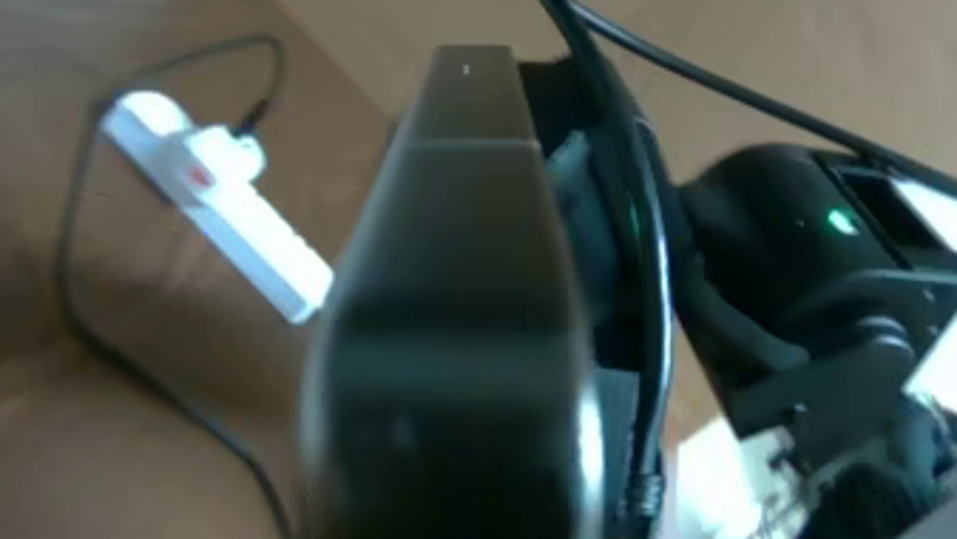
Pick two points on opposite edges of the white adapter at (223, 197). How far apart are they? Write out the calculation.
Real size ~ 6.5 cm
Edge pixels: (197, 223), (262, 160)
Apparent size = sqrt((262 - 197)**2 + (223 - 160)**2) = 91 px
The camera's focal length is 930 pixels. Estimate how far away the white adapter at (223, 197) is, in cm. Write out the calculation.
Depth = focal length * real size / apparent size = 930 * 6.5 / 91 = 66.4 cm
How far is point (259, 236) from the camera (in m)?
0.669
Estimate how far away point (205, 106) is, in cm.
79.8
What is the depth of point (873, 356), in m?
0.265
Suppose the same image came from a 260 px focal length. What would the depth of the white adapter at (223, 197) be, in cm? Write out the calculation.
Depth = focal length * real size / apparent size = 260 * 6.5 / 91 = 18.6 cm
